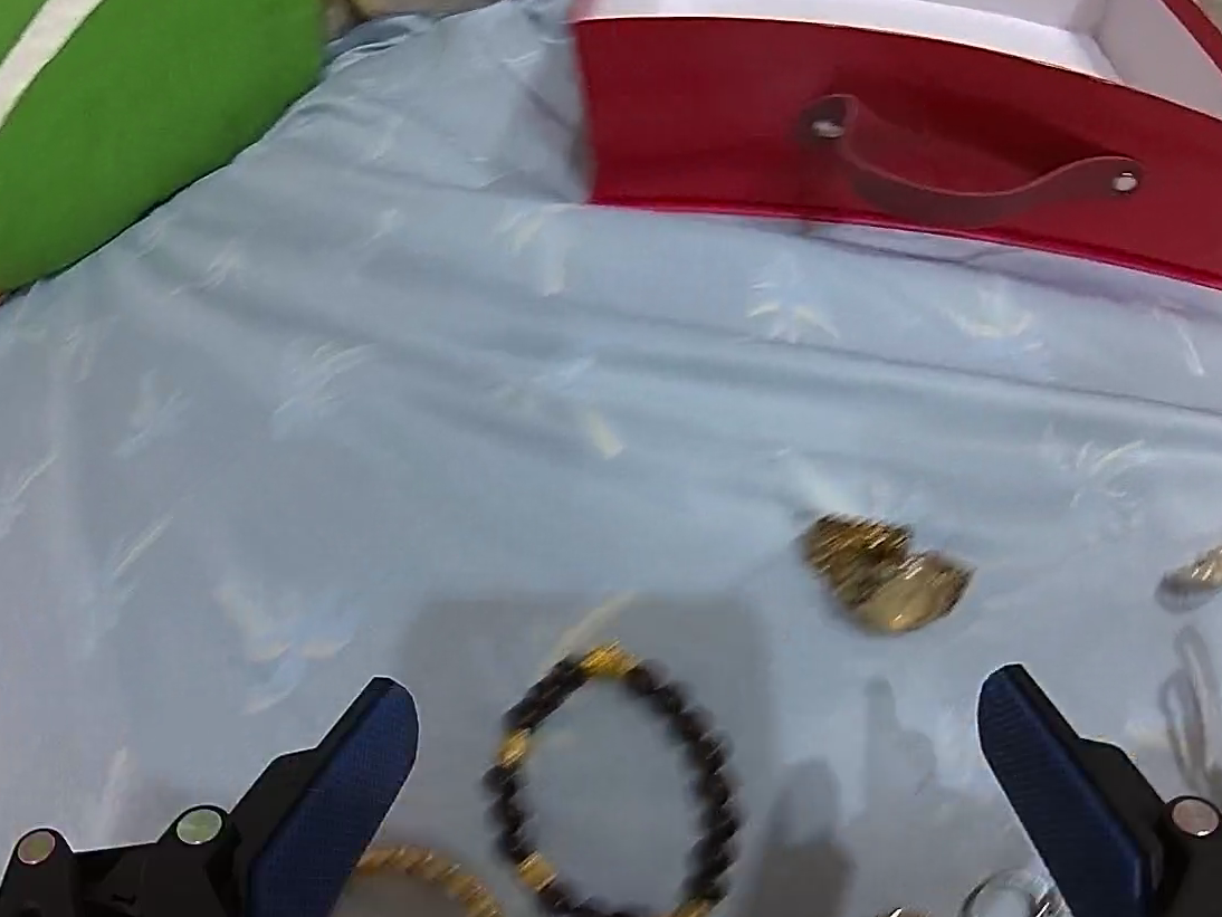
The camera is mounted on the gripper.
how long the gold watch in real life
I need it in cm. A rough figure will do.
~4 centimetres
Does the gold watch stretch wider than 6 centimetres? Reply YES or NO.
NO
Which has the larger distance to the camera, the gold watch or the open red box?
The open red box
